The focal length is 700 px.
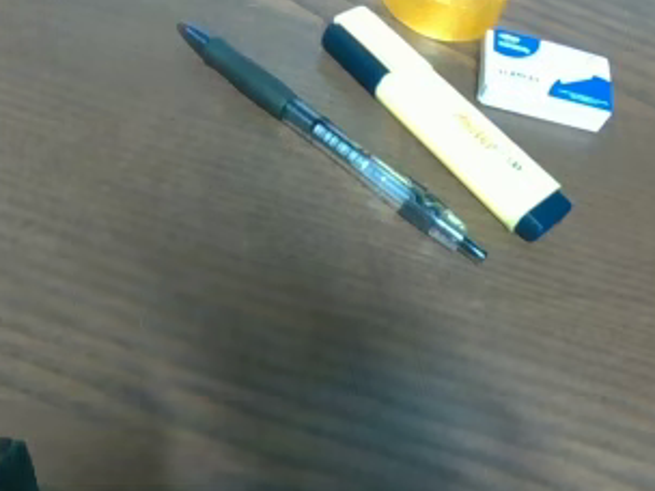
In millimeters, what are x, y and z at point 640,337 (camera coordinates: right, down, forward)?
(108, 32, 237)

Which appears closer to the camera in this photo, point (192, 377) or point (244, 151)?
point (192, 377)

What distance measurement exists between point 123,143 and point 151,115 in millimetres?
16

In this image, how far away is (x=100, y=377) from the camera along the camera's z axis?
19.9cm

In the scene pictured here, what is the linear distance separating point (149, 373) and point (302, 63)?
138 millimetres

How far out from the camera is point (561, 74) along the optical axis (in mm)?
278

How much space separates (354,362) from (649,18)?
24.5 cm

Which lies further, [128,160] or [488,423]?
[128,160]

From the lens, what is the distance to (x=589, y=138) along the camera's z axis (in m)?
0.284

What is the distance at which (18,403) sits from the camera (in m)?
0.191

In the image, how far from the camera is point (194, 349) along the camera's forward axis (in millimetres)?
207

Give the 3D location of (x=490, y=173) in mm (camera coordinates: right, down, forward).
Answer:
(58, -26, 248)

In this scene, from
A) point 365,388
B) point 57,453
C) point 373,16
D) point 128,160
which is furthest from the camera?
point 373,16

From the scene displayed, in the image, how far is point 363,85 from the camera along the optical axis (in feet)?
0.888

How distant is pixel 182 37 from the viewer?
0.272 meters

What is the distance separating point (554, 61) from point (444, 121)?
6.3cm

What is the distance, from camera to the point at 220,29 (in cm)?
27.9

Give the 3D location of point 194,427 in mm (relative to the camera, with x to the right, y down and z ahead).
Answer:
(-36, 50, 196)

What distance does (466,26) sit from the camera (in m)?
0.294

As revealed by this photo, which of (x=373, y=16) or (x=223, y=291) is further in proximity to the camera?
(x=373, y=16)

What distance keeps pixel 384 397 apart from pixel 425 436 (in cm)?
1.6

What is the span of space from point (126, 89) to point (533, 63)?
6.24 inches

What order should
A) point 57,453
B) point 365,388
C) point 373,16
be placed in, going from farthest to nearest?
point 373,16, point 365,388, point 57,453
